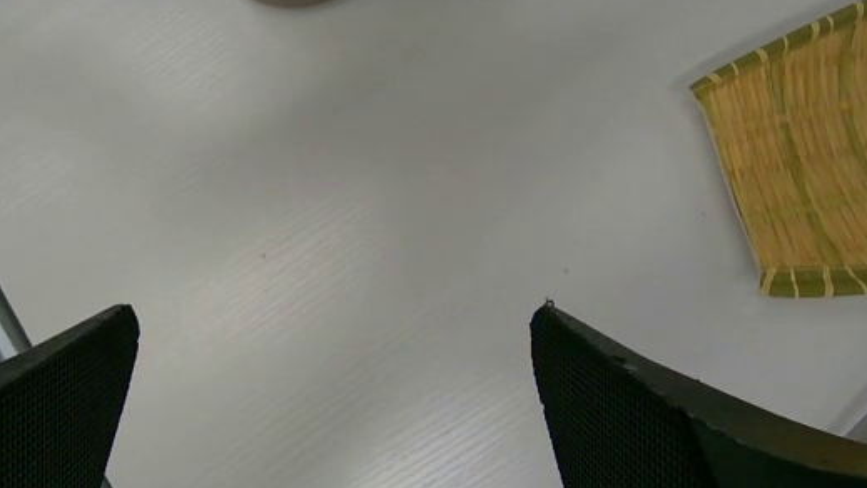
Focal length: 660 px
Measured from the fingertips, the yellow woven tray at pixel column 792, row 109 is three hundred fifty-three millimetres away.
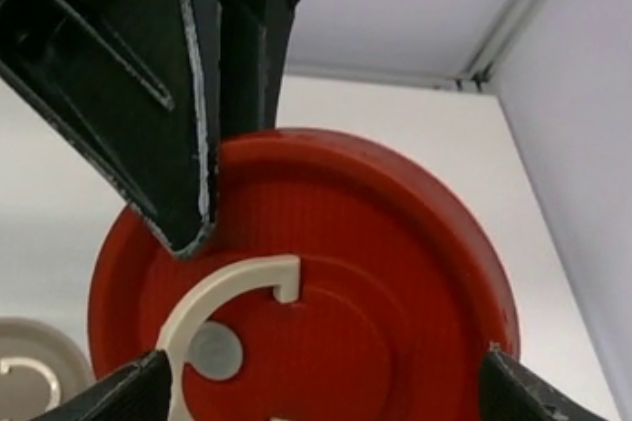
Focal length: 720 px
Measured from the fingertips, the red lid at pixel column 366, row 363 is thirty-two millimetres away.
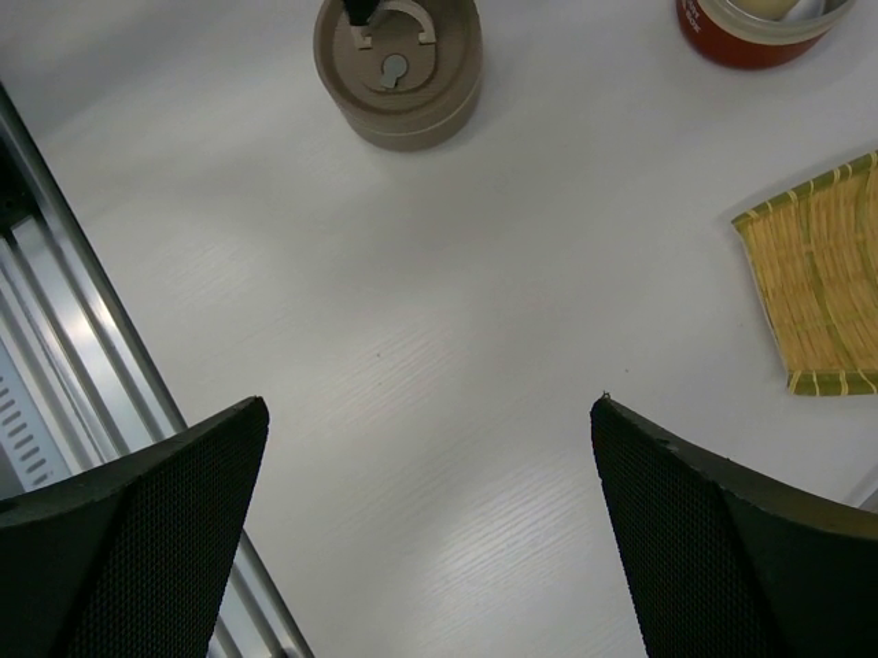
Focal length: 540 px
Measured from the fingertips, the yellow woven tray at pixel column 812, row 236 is three hundred fifty-three millimetres away.
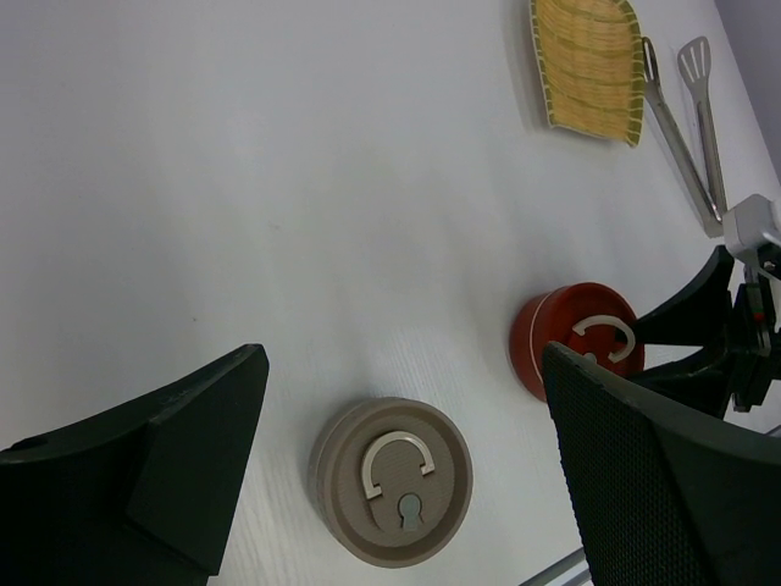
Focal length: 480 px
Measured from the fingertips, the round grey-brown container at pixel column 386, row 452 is two hundred eleven millimetres away.
